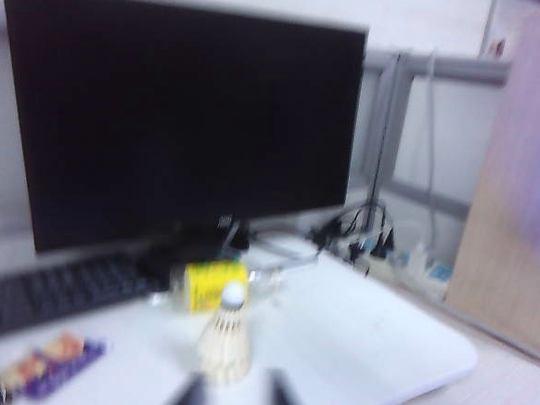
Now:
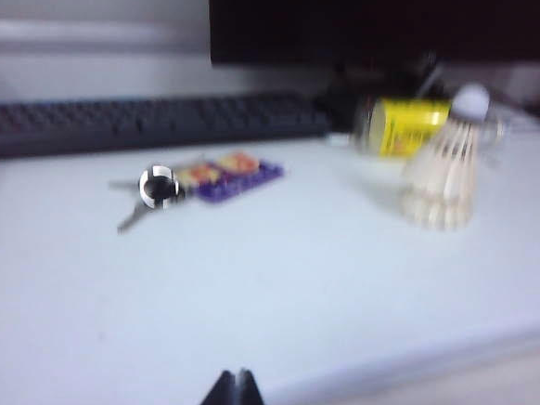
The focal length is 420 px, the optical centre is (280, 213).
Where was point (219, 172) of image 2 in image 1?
[45, 363]
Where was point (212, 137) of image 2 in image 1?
[40, 320]
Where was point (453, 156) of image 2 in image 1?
[226, 332]
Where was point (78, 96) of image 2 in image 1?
out of view
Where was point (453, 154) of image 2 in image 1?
[226, 331]
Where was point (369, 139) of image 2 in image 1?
[182, 296]
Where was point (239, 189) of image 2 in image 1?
[64, 378]
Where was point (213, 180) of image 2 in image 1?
[40, 374]
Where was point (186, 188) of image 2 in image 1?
[14, 388]
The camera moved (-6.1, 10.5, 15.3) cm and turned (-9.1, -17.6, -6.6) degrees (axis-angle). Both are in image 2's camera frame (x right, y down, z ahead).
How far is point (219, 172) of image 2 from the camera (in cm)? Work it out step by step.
In image 1: (45, 363)
Lens distortion: small
Corrected for the turn = (45, 363) rotated by (9.1, 17.6, 6.6) degrees = (189, 262)
Disparity in y = 262 - 172 = 90 px
Pixels from centre = 262 - 213 = 49 px
Depth = (focal length * move down - pixels from centre * move ahead) / disparity = (420 * 10.5 - 49 * 15.3) / 90 = (4410 - 749.7) / 90 = 3660.3 / 90 = 40.7 cm
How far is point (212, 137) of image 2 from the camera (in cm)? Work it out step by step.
In image 1: (40, 320)
Lens distortion: small
Corrected for the turn = (40, 320) rotated by (9.1, 17.6, 6.6) degrees = (187, 225)
Disparity in y = 225 - 137 = 88 px
Pixels from centre = 225 - 213 = 12 px
Depth = (focal length * move down - pixels from centre * move ahead) / disparity = (420 * 10.5 - 12 * 15.3) / 88 = (4410 - 183.6) / 88 = 4226.4 / 88 = 48.0 cm
